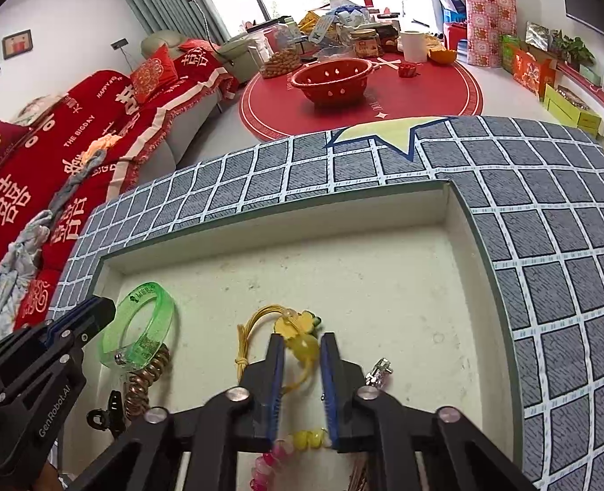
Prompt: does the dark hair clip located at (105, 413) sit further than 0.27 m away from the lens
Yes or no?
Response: No.

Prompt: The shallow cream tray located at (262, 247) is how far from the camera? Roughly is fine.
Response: 0.18 m.

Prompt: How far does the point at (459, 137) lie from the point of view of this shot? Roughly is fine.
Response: 0.20 m.

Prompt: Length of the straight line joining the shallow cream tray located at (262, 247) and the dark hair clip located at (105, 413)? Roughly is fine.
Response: 0.17 m.

